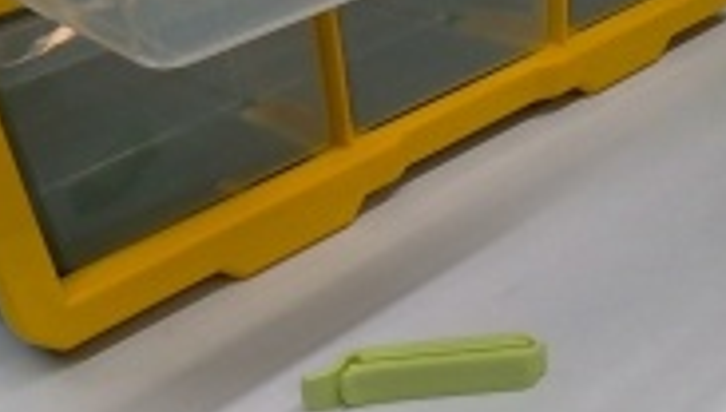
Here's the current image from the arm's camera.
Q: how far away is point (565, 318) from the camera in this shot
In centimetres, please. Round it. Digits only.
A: 27
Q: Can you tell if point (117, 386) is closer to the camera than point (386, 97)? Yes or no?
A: Yes
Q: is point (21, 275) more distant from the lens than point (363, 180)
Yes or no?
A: No
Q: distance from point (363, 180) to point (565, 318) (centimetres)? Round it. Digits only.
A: 10
